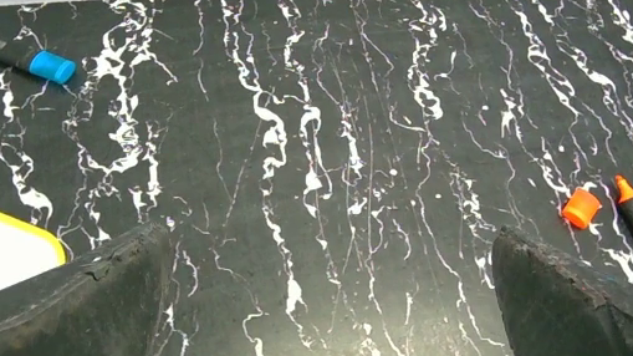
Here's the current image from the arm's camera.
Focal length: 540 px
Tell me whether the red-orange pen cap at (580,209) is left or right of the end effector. right
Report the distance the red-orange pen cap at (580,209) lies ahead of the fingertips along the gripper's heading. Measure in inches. 8.6
